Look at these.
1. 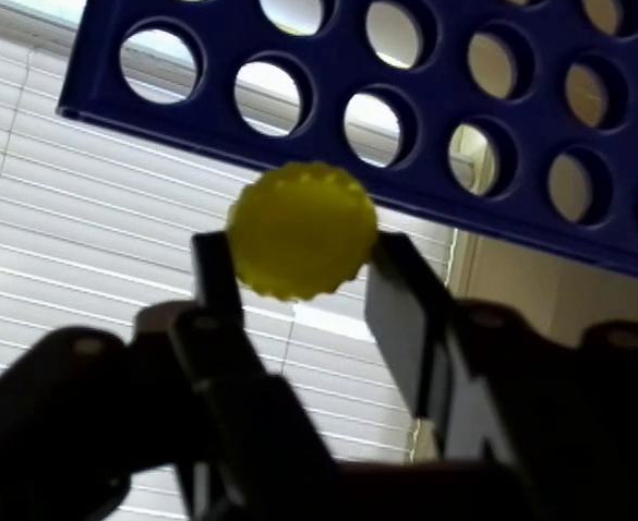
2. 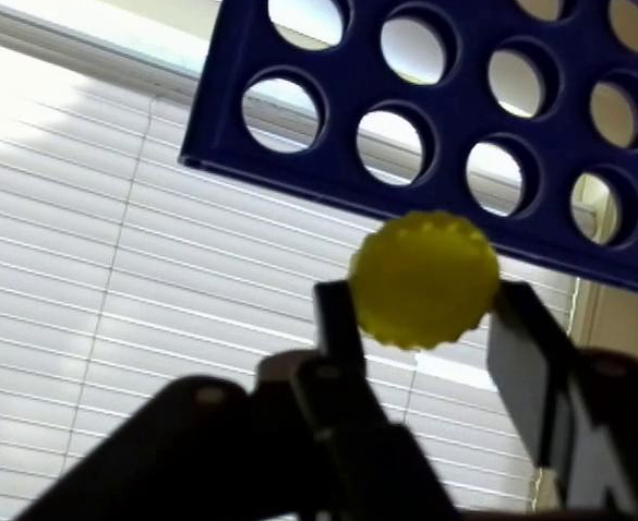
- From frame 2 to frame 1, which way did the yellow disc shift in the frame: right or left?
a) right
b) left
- b) left
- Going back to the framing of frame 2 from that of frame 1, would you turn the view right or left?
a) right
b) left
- b) left
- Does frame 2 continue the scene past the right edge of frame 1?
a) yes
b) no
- b) no
